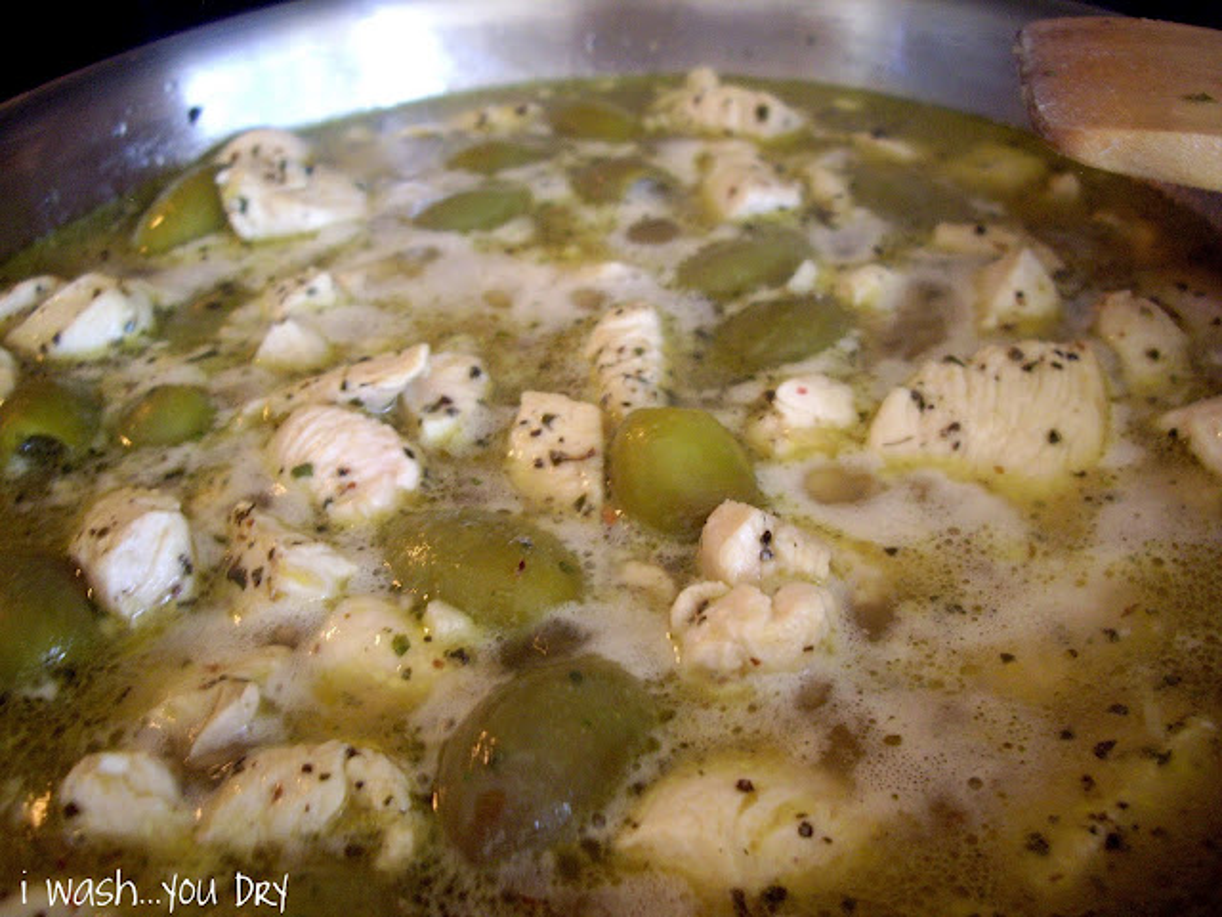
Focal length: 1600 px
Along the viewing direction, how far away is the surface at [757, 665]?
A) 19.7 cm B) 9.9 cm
A) 19.7 cm
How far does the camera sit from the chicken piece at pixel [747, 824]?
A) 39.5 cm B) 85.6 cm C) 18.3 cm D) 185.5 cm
C) 18.3 cm
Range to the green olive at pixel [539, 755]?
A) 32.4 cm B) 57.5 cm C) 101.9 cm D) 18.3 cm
D) 18.3 cm
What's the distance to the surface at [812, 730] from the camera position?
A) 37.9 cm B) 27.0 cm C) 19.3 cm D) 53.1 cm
C) 19.3 cm
